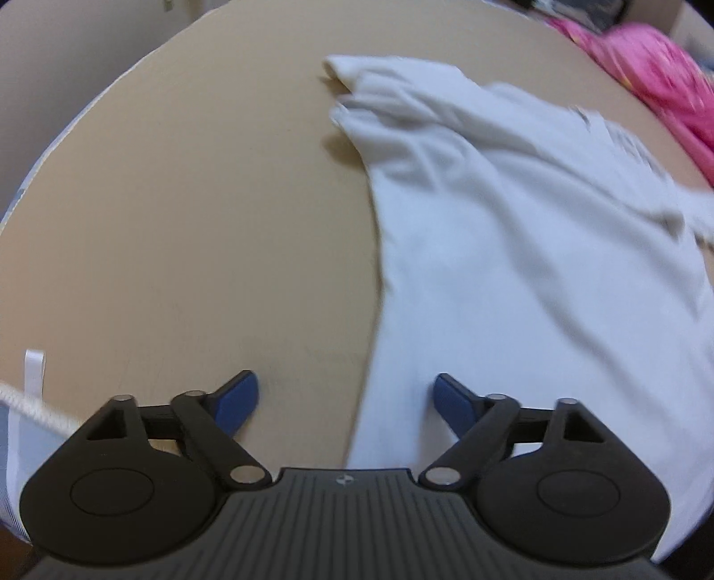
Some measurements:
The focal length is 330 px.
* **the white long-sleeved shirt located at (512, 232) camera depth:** 17.4 cm.
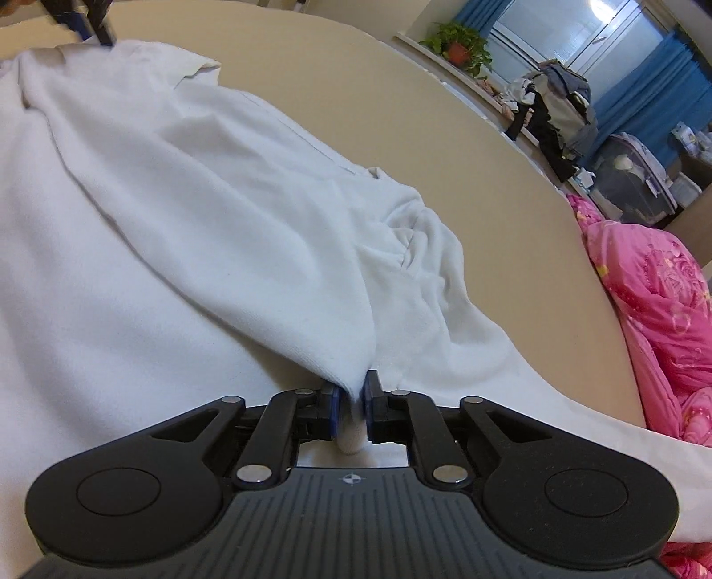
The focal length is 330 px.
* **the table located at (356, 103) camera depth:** 44.9 cm.
